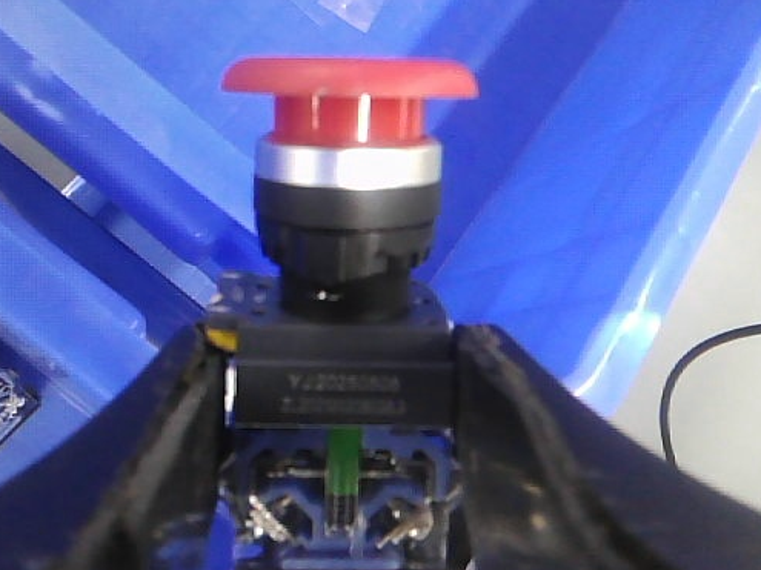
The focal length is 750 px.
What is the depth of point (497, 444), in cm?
9.4
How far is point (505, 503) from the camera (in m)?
0.09
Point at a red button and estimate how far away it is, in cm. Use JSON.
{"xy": [335, 102], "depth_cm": 10.4}
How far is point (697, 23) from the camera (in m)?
0.32
